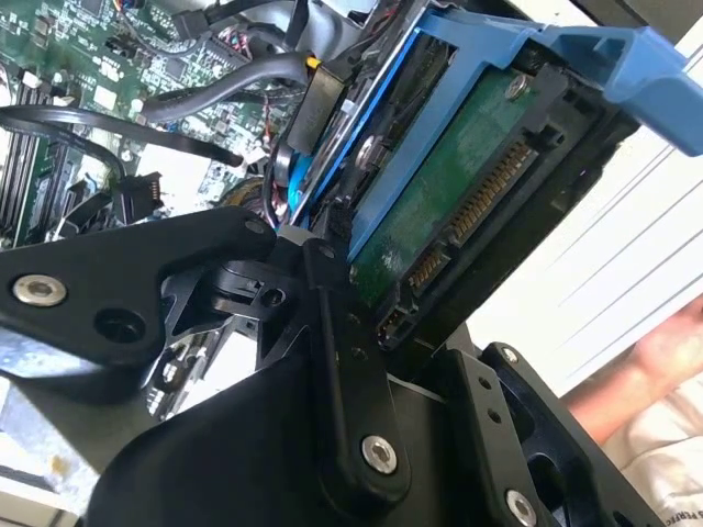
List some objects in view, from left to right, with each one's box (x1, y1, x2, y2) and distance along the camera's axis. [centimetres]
black cable: [0, 105, 243, 167], 17.9 cm
black cable: [0, 106, 126, 179], 17.8 cm
green computer motherboard: [0, 0, 286, 246], 28.6 cm
black cable: [118, 11, 212, 58], 27.4 cm
black cable: [154, 88, 305, 105], 29.6 cm
black cable: [239, 23, 291, 51], 27.2 cm
black cable: [261, 127, 288, 228], 25.3 cm

